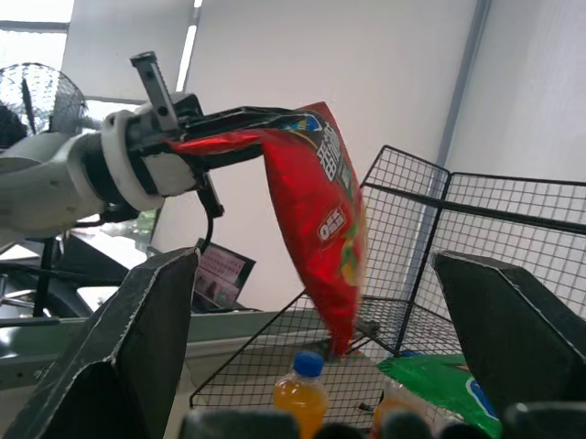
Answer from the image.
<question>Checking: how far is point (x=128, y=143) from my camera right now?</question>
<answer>22.9 centimetres.</answer>
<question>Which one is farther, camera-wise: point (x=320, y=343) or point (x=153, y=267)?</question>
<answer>Point (x=320, y=343).</answer>
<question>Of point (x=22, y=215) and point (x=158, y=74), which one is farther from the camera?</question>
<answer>Point (x=22, y=215).</answer>
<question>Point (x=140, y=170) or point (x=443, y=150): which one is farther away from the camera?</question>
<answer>Point (x=443, y=150).</answer>
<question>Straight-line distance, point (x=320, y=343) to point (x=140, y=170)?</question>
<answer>54.0 centimetres.</answer>
